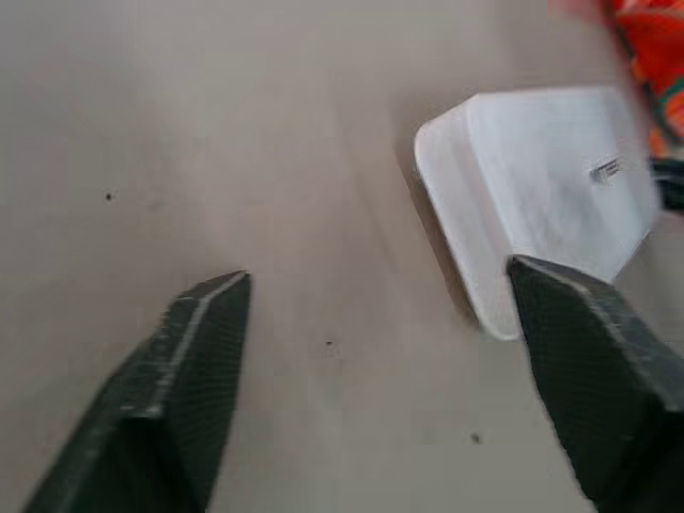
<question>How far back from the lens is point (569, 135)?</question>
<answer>Roughly 177 millimetres from the viewpoint.</answer>
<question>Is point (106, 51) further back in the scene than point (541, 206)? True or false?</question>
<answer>False.</answer>
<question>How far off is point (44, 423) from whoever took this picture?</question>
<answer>It's 76 millimetres away.</answer>
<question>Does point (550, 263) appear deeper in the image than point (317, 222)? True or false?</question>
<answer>False.</answer>
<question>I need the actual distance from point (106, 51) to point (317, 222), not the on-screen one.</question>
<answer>About 69 millimetres, straight-line.</answer>
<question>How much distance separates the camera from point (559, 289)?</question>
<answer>Looks like 79 millimetres.</answer>
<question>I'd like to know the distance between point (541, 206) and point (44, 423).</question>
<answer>It comes to 152 millimetres.</answer>
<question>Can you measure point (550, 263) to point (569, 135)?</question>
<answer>112 millimetres or so.</answer>
